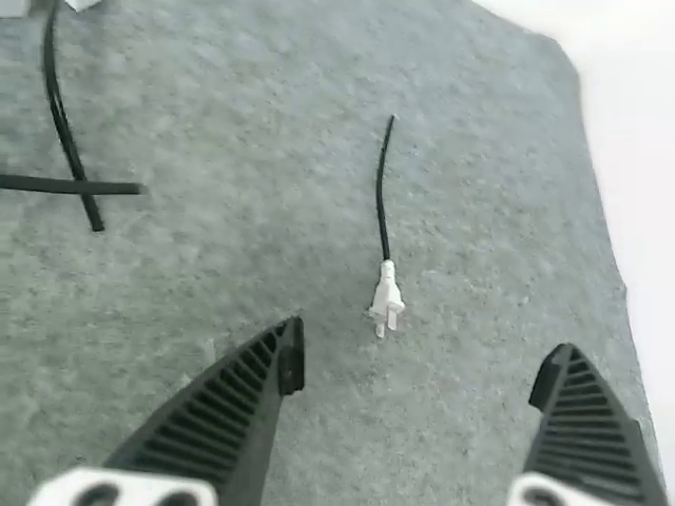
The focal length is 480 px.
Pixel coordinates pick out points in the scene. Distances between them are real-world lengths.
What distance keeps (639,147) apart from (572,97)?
0.091 meters

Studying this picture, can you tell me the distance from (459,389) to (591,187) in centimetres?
29.0

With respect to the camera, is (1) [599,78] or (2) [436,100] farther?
(1) [599,78]

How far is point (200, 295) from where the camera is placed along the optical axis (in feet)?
0.852

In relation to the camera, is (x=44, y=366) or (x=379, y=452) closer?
(x=44, y=366)

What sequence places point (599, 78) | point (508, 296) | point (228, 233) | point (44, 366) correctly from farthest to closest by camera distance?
1. point (599, 78)
2. point (508, 296)
3. point (228, 233)
4. point (44, 366)

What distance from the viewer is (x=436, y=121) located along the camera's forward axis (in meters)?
0.406

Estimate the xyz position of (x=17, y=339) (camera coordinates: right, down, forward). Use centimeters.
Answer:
(-14.1, 4.0, 21.5)

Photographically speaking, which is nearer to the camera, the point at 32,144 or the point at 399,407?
the point at 32,144

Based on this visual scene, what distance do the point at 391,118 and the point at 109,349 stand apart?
0.851 feet

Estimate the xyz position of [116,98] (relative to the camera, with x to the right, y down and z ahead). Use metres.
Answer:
(-0.122, -0.085, 0.271)

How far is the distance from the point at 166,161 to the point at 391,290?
0.159 m

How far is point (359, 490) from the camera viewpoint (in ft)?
0.893

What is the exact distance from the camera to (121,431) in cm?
22.3

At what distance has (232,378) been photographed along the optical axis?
104 millimetres

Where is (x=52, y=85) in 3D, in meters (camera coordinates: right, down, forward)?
(-0.147, -0.086, 0.252)

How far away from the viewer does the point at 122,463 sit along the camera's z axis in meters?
0.078

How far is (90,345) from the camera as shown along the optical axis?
0.746ft

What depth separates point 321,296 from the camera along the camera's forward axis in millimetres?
297

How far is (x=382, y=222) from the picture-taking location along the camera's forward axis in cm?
33.8

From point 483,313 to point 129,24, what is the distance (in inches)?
12.18

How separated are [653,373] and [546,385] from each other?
411 mm

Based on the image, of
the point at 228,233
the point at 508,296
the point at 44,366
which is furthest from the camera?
the point at 508,296
